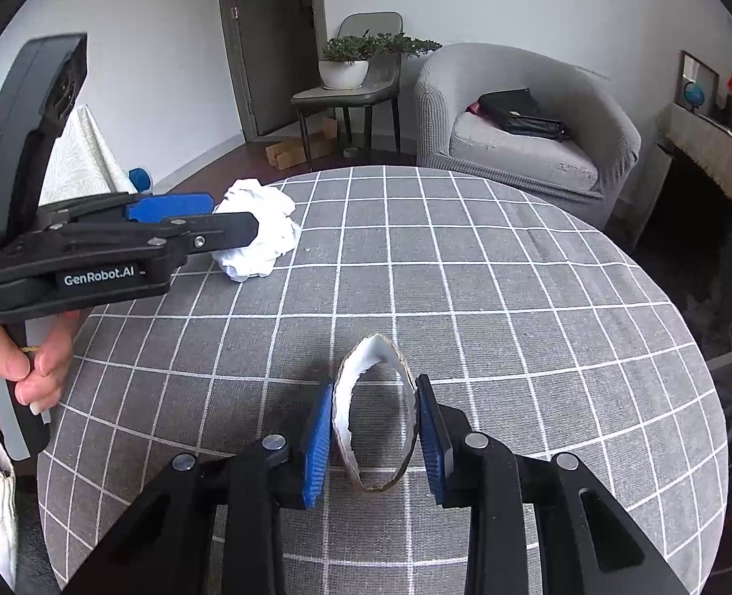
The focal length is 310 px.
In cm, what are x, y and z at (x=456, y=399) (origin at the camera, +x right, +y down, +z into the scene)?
(4.0, 4.5, 12.8)

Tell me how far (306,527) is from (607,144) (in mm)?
1054

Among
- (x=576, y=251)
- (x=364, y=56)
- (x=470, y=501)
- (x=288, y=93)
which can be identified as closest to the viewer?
(x=470, y=501)

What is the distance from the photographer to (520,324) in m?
0.15

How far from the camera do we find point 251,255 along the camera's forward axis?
16.8 cm

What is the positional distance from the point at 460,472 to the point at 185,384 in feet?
0.47

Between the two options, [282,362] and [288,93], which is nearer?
[282,362]

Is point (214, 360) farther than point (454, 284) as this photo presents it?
No

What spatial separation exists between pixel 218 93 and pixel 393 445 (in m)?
2.37

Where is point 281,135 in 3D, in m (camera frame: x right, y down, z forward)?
(-0.632, -1.209, 2.010)

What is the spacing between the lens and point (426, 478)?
0.346 ft

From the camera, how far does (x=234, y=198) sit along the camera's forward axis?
0.512ft

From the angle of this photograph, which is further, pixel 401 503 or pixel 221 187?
pixel 221 187

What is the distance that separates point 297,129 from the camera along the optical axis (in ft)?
6.78

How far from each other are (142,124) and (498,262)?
82.01 inches

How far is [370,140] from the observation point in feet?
3.69

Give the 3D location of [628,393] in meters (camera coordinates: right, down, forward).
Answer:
(0.140, 0.051, 0.113)

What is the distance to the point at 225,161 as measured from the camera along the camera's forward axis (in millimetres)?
1801

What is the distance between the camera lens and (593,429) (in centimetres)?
10.6

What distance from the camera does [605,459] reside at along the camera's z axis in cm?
9.4

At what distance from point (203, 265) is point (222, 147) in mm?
2194

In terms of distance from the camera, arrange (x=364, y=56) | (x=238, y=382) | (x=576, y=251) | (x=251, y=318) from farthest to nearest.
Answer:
(x=364, y=56) → (x=576, y=251) → (x=251, y=318) → (x=238, y=382)

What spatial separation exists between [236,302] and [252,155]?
199.1 cm
